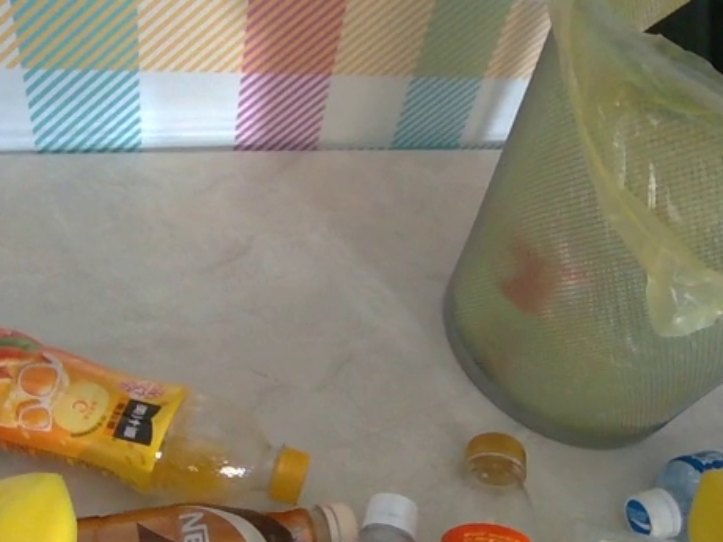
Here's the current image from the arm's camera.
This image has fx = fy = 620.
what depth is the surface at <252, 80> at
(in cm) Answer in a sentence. The camera is 56.9 centimetres from the surface at <252, 80>.
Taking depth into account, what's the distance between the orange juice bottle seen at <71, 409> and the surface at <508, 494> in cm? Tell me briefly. Looks like 28.2 centimetres.
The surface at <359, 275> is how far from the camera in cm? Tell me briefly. 53.0 centimetres or so.
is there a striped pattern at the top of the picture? yes, there are colorful striped blocks along the top.
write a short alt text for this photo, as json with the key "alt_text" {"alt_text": "several plastic drink bottles on a pale floor near a mesh bin lined with a yellowish bag"}
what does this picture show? a few plastic bottles lie along the bottom of the view on a light marbled floor, with a lined mesh bin at the right and a colorful striped pattern behind.
